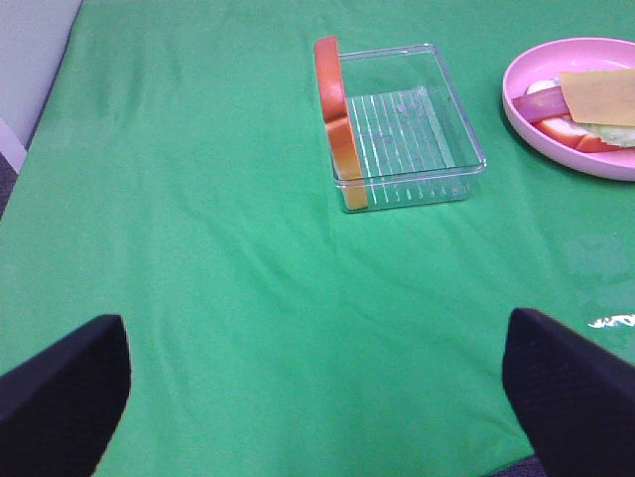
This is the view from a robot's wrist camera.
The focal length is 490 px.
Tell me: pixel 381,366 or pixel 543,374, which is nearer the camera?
pixel 543,374

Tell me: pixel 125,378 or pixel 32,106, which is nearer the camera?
pixel 125,378

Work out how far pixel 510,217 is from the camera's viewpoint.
about 0.445 metres

